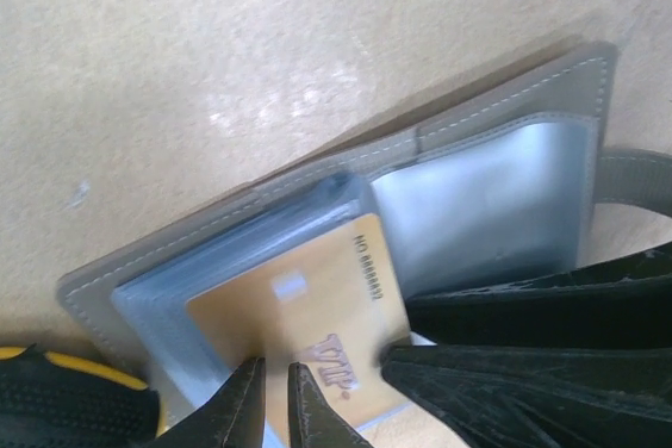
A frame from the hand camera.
Question: For the black-and-yellow-handled screwdriver at (6, 404) to be kept by the crop, which half of the frame should be trimmed off, left or right?
[A] left
[B] right
Answer: [B]

Question: Which appears later when sweeping across the photo from left to right, the black-and-yellow-handled screwdriver at (6, 404) or the gold credit card at (311, 309)?
[A] the gold credit card
[B] the black-and-yellow-handled screwdriver
Answer: [A]

Question: Would you be wrong to say the curled pale blue-grey plastic sleeve at (486, 205) is in neither the centre nor the left of the picture?
[A] no
[B] yes
Answer: [A]

Question: If a scanner read the photo column by column starting from the left, which would it reach first: the gold credit card at (311, 309) or the curled pale blue-grey plastic sleeve at (486, 205)?
[A] the gold credit card
[B] the curled pale blue-grey plastic sleeve
Answer: [A]

Question: Using top-left origin pixel coordinates, which of the curled pale blue-grey plastic sleeve at (486, 205) or the black-and-yellow-handled screwdriver at (6, 404) has the minimum vertical coordinate?
[A] the black-and-yellow-handled screwdriver
[B] the curled pale blue-grey plastic sleeve
Answer: [B]

Question: If the picture were flipped upside down, would the black-and-yellow-handled screwdriver at (6, 404) be above the gold credit card at (311, 309)?
[A] yes
[B] no
Answer: [A]

